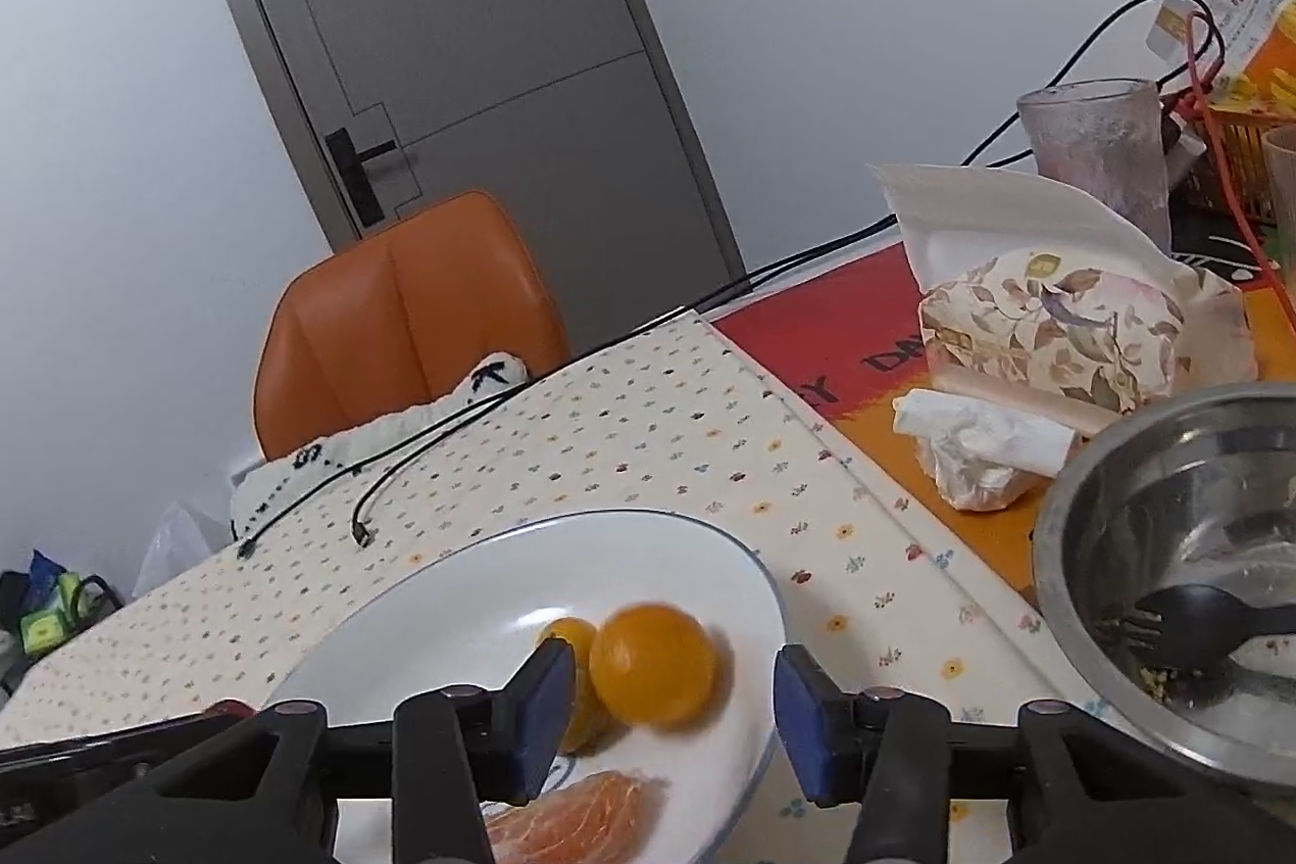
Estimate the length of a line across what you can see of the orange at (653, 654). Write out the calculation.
Physical size: about 3.6 cm
Edges: (653, 604), (653, 725)
Apparent size = 725 - 604 = 121 px
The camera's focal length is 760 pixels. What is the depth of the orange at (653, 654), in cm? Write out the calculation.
Distance from the camera = focal length * physical size / apparent size = 760 * 3.6 / 121 = 22.6 cm
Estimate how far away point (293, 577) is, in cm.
45.4
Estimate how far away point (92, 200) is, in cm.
131.6
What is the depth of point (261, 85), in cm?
135.8
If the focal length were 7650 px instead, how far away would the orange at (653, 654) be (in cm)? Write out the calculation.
Distance from the camera = focal length * physical size / apparent size = 7650 * 3.6 / 121 = 227.6 cm
